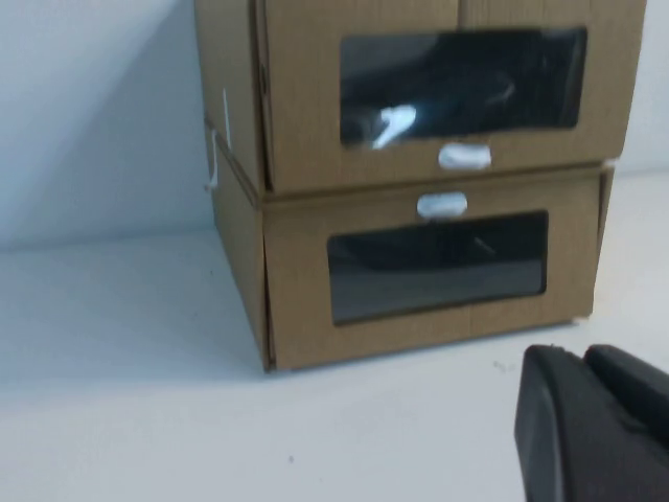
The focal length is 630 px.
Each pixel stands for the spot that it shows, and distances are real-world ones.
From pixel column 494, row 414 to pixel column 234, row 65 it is 25 cm.
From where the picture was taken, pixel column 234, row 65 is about 36 cm away.
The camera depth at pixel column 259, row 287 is 37 cm.
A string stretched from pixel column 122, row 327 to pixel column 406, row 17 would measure 28 cm.
